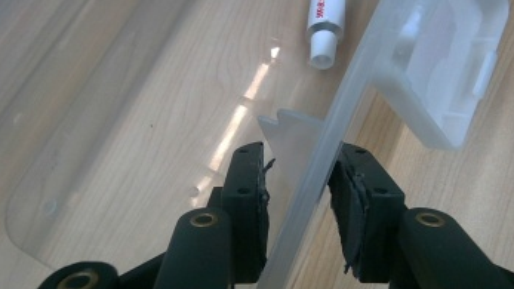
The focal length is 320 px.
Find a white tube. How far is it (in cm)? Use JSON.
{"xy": [326, 17], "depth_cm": 17.3}
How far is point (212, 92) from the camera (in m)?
0.20
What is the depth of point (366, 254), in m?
0.08
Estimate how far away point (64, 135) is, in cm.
20.2
